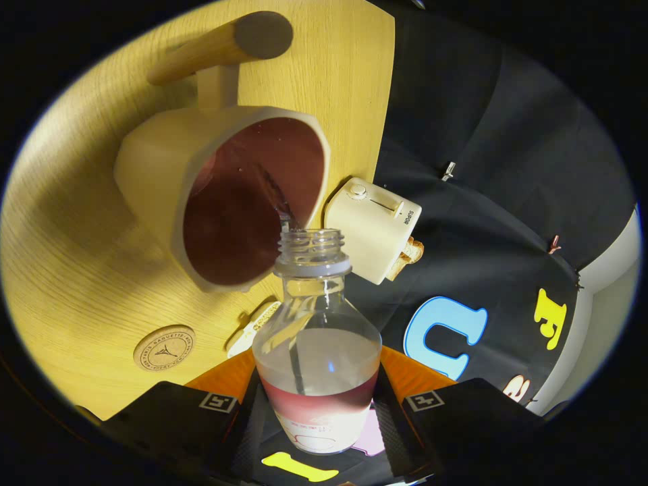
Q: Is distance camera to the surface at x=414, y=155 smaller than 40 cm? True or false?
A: false
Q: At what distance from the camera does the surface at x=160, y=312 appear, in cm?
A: about 16.8 cm
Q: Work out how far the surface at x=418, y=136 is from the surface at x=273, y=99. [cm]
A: about 98.1 cm
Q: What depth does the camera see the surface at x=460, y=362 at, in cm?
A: about 52.8 cm
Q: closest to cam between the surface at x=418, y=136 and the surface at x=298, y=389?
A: the surface at x=298, y=389
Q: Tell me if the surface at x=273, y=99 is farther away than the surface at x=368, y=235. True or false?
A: false
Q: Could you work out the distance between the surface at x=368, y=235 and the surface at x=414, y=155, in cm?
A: about 87.8 cm
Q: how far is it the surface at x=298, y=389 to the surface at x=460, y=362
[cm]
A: about 75.0 cm
